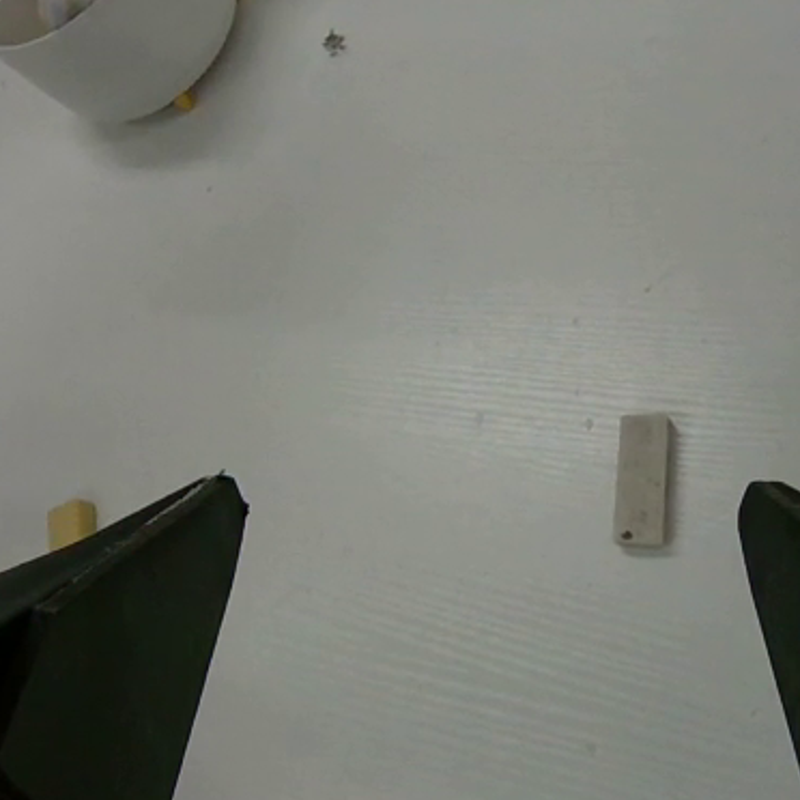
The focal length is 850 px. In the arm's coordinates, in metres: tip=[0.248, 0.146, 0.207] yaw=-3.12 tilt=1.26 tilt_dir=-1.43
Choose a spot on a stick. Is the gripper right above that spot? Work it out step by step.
Stick: pixel (644, 480)
Spot straight below the gripper: (683, 616)
Gap right in the image: about -0.011 m
Gap up in the image: about 0.054 m
Image right, in the arm's axes = (cos(yaw), sin(yaw)) = (cos(-3.12), sin(-3.12)) = (-1.000, -0.022)
Image up, in the arm's axes = (-sin(yaw), cos(yaw)) = (0.022, -1.000)
Move = gap right * image right + gap up * image up = -0.011 * (-1.000, -0.022) + 0.054 * (0.022, -1.000) = (0.012, -0.054) m
Target = tip + move = (0.248, 0.146) + (0.012, -0.054) = (0.260, 0.092) m
Distance to move = sqrt(0.012^2 + (-0.054)^2) = 0.055 m
Lined up (within 0.02 m)? 0.055 >= 0.02, so no
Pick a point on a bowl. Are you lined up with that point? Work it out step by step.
Bowl: pixel (130, 18)
Spot straight below the gripper: (683, 616)
Gap right in the image: about -0.267 m
Gap up in the image: about 0.329 m
Image right, in the arm's axes = (cos(yaw), sin(yaw)) = (cos(-3.12), sin(-3.12)) = (-1.000, -0.022)
Image up, in the arm's axes = (-sin(yaw), cos(yaw)) = (0.022, -1.000)
Move = gap right * image right + gap up * image up = -0.267 * (-1.000, -0.022) + 0.329 * (0.022, -1.000) = (0.274, -0.323) m
Target = tip + move = (0.248, 0.146) + (0.274, -0.323) = (0.522, -0.177) m
Distance to move = sqrt(0.274^2 + (-0.323)^2) = 0.424 m
Lined up (within 0.02 m)? 0.424 >= 0.02, so no
